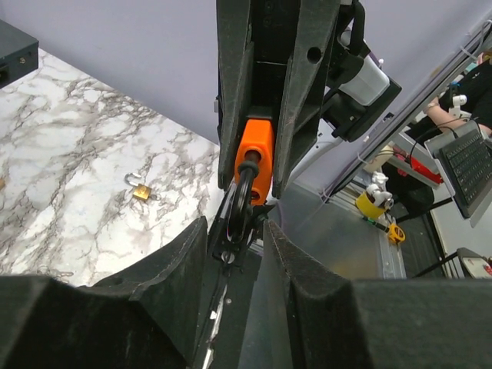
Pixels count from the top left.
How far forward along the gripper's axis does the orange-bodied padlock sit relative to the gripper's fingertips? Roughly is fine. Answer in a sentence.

The orange-bodied padlock lies ahead of the gripper tips, along the gripper axis, by 34mm.

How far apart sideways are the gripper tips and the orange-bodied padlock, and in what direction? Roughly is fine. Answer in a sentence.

The lateral move that lines the hand up with the orange-bodied padlock is 11mm to the right.

